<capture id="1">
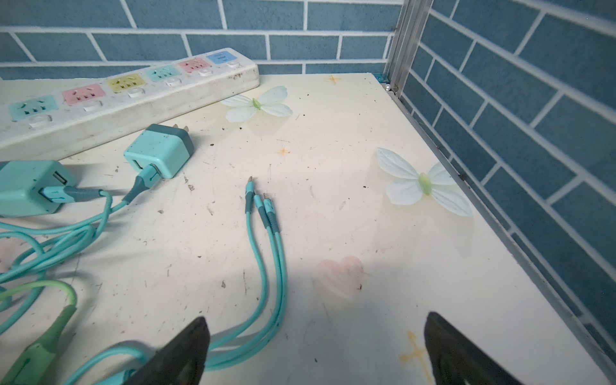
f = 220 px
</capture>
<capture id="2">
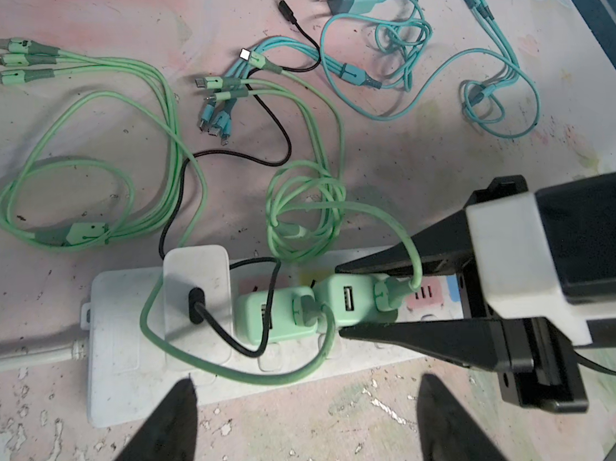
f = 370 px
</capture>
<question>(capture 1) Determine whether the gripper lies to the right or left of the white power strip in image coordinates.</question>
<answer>Right</answer>
